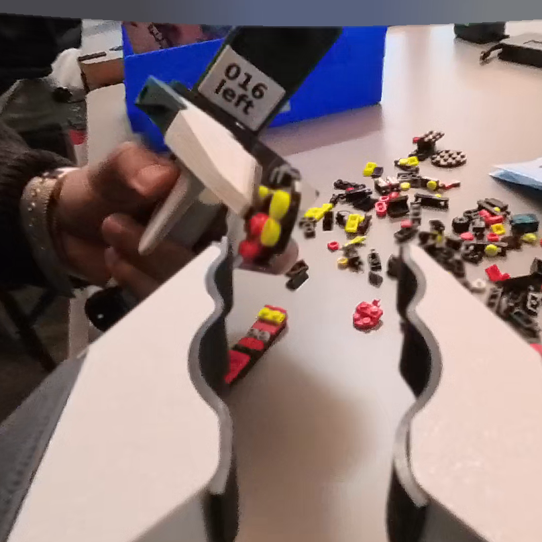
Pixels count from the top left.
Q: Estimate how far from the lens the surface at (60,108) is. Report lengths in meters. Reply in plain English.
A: The surface at (60,108) sits 1.171 meters from the camera.
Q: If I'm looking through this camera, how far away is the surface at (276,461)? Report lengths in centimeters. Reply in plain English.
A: The camera sees the surface at (276,461) at a depth of 25.9 centimeters.
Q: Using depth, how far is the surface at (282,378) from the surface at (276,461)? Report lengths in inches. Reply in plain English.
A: The straight-line distance between the surface at (282,378) and the surface at (276,461) is 2.2 inches.
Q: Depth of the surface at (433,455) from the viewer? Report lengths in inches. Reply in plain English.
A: The distance from the camera to the surface at (433,455) is 2.9 inches.
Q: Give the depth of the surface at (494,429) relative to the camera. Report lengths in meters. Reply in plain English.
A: The surface at (494,429) appears at a camera distance of 0.076 meters.
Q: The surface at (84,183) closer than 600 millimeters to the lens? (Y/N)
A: Y
